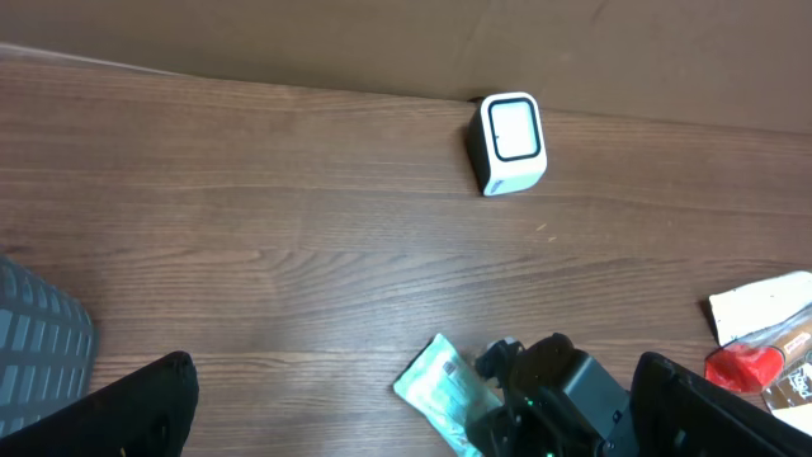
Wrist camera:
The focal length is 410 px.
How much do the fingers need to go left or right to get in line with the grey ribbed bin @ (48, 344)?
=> 304mm to the left
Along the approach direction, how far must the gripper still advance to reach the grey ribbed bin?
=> 195mm
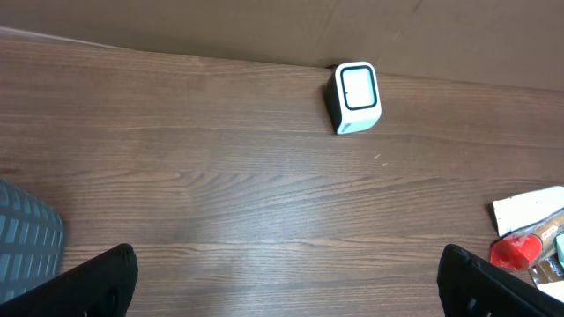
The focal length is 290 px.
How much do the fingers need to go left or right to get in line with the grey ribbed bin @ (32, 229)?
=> 303mm to the left
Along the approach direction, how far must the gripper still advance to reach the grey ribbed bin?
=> 198mm
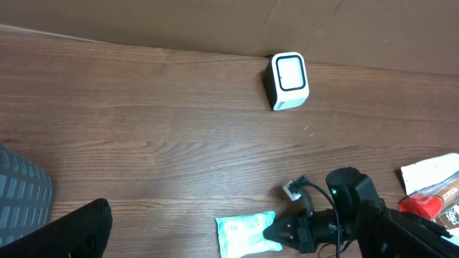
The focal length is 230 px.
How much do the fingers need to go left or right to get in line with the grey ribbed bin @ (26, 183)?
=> 303mm to the left
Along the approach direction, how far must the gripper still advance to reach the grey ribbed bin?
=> 199mm
